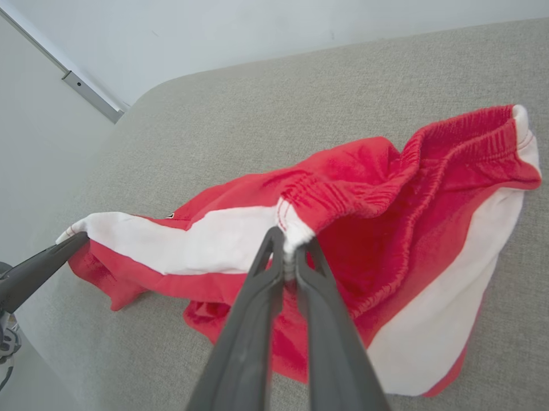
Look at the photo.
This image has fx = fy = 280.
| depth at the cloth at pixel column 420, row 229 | 15.2 centimetres |
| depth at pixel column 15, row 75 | 85.7 centimetres |
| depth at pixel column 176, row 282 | 19.4 centimetres |
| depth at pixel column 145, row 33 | 70.8 centimetres |
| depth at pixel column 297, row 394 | 15.7 centimetres |
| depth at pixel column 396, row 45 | 28.4 centimetres |
